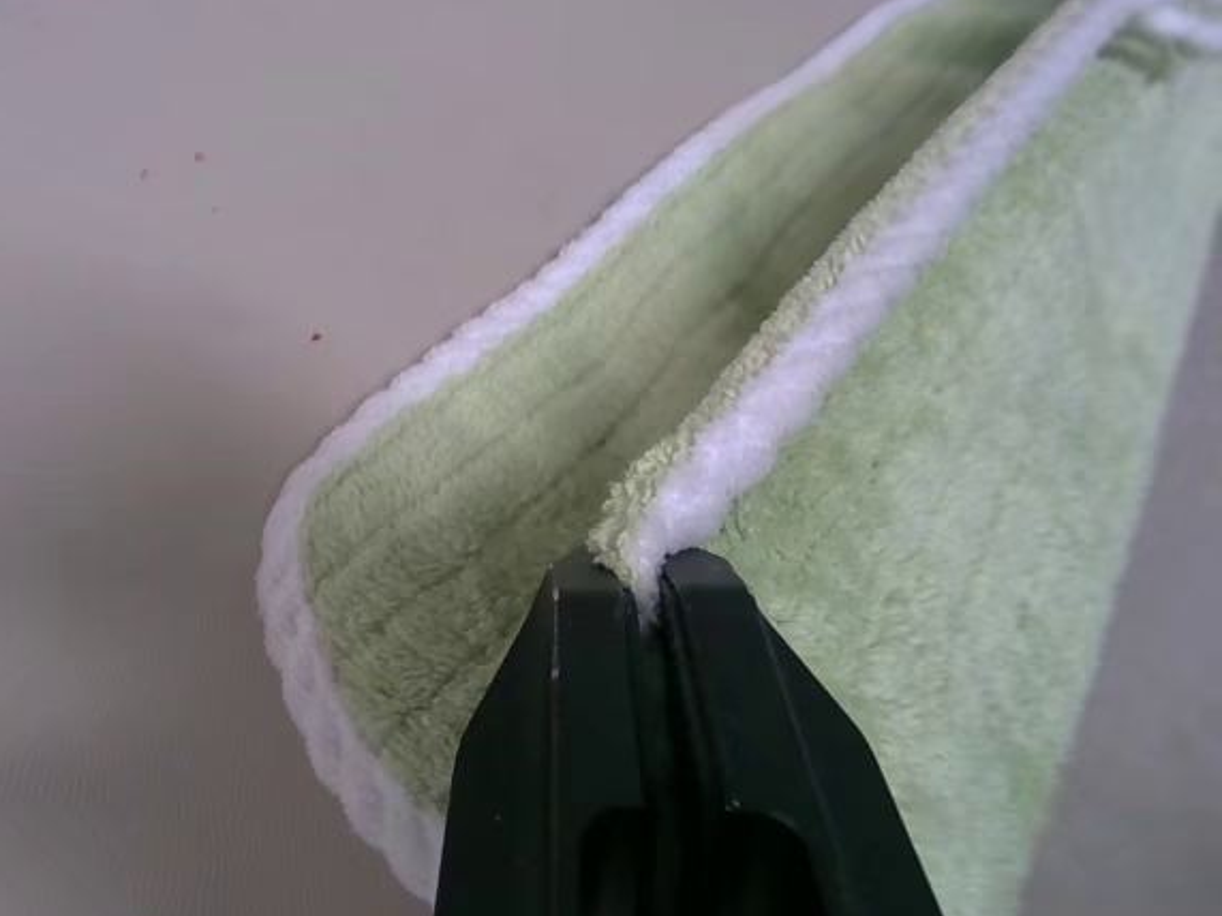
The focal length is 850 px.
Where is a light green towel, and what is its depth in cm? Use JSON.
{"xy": [938, 467], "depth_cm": 12.4}
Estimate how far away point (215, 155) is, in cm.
17.5
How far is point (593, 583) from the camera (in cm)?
7.9
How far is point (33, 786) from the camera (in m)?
0.112
